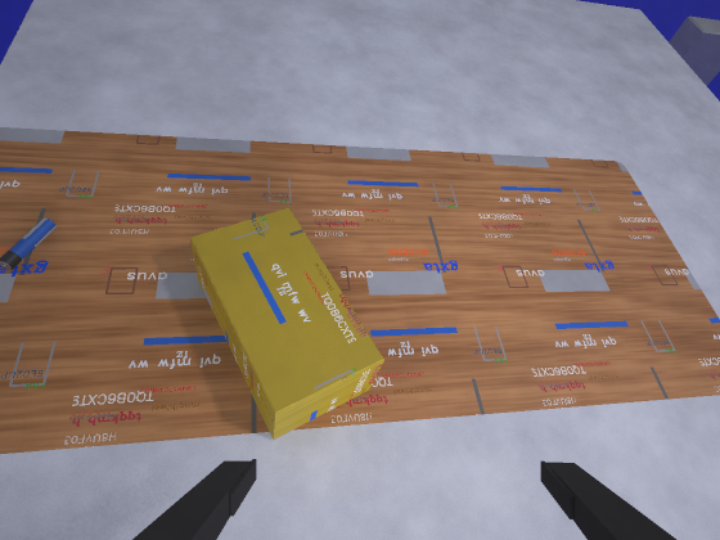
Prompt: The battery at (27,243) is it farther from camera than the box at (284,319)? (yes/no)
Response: Yes.

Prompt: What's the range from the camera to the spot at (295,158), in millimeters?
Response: It's about 450 mm away.

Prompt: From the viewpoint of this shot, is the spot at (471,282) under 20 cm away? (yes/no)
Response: No.

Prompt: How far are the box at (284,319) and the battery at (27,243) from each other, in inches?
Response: Looks like 8.0 in.

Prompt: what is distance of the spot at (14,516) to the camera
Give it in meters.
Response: About 0.255 m from the camera.

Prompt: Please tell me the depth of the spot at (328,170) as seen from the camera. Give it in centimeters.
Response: I'd estimate 44.9 cm.

